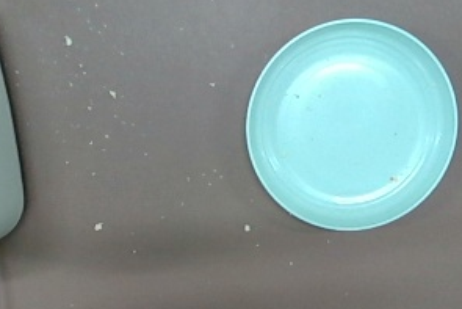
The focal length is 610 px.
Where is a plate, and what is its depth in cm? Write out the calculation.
Pixel: (351, 124)
Edge pixels: (246, 124), (456, 124)
Apparent size = 456 - 246 = 210 px
Actual size ≈ 19.8 cm
Depth = focal length × actual size / apparent size = 610 × 19.8 / 210 = 57.5 cm
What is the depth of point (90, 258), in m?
0.627
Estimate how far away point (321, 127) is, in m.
0.589
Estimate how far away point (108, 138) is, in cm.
60.2
